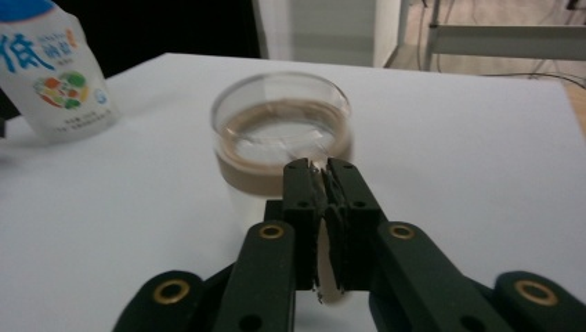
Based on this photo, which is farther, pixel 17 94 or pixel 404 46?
pixel 404 46

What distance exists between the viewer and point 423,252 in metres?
0.065

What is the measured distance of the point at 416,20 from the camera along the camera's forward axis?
107.08 inches

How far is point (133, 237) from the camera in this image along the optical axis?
0.246 m

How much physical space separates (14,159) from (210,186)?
27.3 cm

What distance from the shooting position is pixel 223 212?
258 millimetres

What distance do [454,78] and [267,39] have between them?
1619 millimetres

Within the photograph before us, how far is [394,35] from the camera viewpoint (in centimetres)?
211.4

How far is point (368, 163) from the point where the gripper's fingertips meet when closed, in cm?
18.8

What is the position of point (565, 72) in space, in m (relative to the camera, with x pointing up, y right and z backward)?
(0.554, 1.628, -1.778)

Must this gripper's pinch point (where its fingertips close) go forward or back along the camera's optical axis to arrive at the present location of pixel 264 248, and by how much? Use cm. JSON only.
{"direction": "back", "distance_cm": 4.5}

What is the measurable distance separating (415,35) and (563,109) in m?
2.525

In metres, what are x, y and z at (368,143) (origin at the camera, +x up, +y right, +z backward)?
(0.024, 0.080, -0.317)

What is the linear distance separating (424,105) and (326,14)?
58.18 inches

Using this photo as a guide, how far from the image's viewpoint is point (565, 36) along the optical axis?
51.46 inches

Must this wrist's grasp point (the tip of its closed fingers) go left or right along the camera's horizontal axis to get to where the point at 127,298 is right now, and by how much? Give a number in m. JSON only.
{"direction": "left", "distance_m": 0.121}

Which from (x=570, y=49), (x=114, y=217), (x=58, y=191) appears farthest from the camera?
(x=570, y=49)

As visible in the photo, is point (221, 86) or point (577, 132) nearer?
point (577, 132)

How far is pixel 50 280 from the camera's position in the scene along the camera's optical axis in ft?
0.728

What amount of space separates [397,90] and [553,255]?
266 millimetres

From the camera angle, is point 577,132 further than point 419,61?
No

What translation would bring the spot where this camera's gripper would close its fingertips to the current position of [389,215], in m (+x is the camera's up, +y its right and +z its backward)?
(-0.032, 0.067, -0.124)

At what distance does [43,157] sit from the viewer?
0.363m

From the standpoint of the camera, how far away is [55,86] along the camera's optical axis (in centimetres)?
34.3

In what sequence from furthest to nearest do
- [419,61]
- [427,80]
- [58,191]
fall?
[419,61] > [427,80] > [58,191]

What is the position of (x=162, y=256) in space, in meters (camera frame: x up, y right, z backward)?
(-0.069, -0.099, -0.228)

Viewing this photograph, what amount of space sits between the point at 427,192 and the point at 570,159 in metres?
0.135
